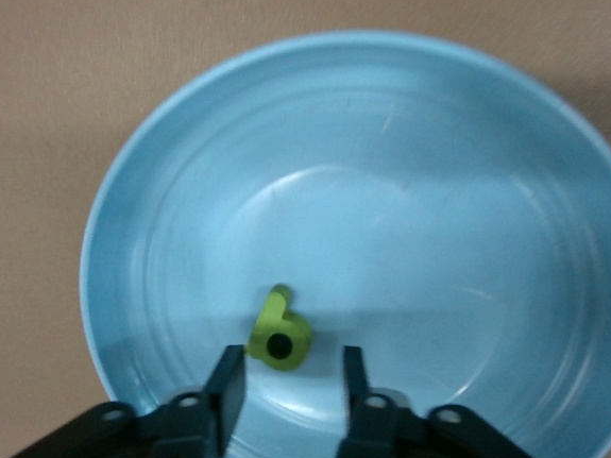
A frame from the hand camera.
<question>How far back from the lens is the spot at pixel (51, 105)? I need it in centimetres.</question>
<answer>Maybe 16.1 centimetres.</answer>
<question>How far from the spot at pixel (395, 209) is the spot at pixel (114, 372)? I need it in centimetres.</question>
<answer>I'd say 12.6 centimetres.</answer>
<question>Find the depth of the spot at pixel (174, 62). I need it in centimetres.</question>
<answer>The camera is 15.0 centimetres from the spot at pixel (174, 62).</answer>
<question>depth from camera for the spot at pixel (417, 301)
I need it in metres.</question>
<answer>Looks like 0.158 metres.</answer>
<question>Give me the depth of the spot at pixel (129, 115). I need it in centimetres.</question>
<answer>I'd estimate 15.8 centimetres.</answer>
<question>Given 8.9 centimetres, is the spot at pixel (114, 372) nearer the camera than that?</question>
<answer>no</answer>
